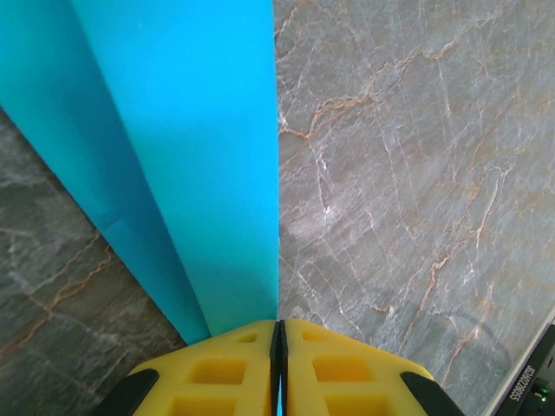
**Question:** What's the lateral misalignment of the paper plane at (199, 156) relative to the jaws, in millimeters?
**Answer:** left by 17 millimeters

